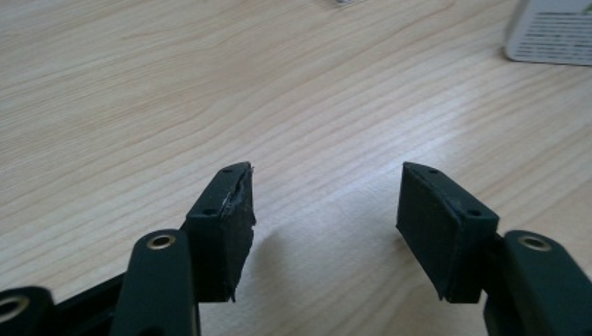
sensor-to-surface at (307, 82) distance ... 16.0 centimetres
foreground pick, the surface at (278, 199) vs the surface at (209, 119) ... The surface at (278, 199)
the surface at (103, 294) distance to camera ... 6.3 centimetres
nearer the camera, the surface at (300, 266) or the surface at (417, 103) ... The surface at (300, 266)
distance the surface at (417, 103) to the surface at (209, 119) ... 10.2 centimetres
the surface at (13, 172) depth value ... 14.9 centimetres
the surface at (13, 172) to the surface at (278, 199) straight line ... 13.4 centimetres
